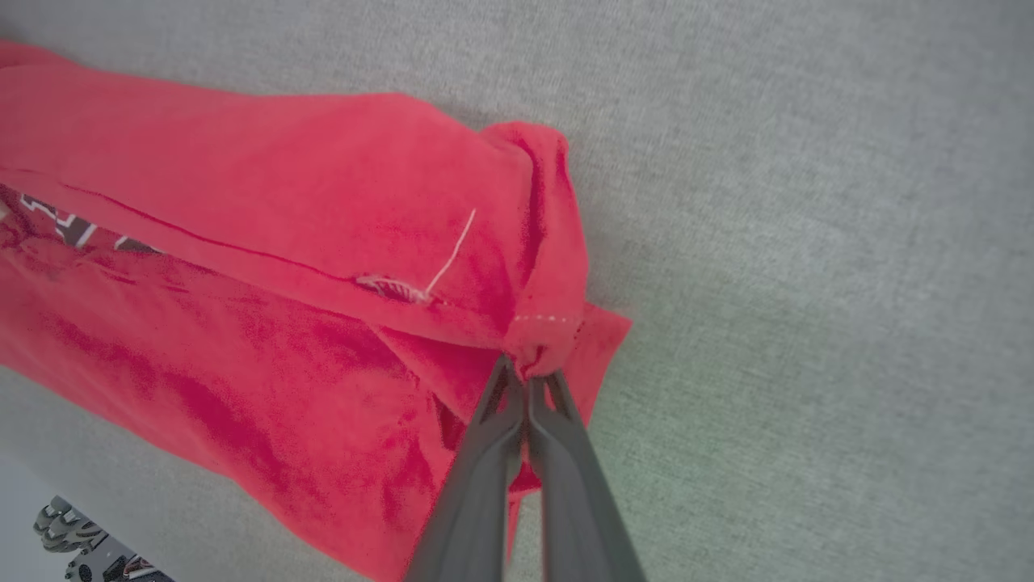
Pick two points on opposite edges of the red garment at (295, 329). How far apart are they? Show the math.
Real span ≈ 16.4 cm
Endpoints: (271, 512), (326, 96)
Apparent span = √((326 − 271)² + (512 − 96)²) = 420 px
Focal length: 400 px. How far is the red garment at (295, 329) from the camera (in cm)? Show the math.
Depth = focal length × real span ÷ apparent span = 400 × 16.4 ÷ 420 = 15.6 cm
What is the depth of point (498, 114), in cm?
14.7
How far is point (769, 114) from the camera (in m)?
0.133
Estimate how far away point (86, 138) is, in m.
0.170
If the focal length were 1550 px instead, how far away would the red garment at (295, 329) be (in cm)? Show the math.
Depth = focal length × real span ÷ apparent span = 1550 × 16.4 ÷ 420 = 60.5 cm
